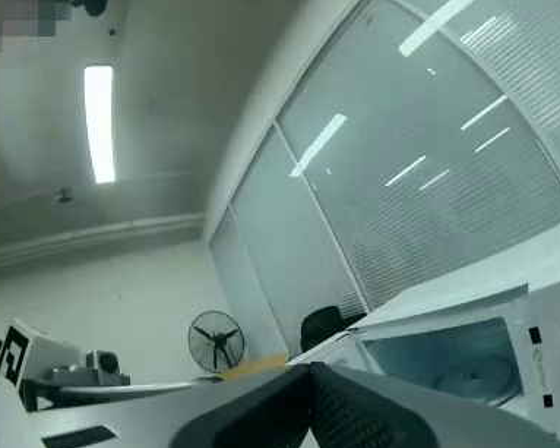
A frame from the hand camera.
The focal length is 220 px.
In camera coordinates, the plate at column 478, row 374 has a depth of 27.8 cm.
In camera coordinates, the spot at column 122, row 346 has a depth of 240.4 cm.
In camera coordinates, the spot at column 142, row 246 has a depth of 319.5 cm.
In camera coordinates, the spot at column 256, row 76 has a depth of 190.2 cm.
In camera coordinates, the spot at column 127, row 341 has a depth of 245.6 cm.
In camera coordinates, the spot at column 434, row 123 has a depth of 79.1 cm.
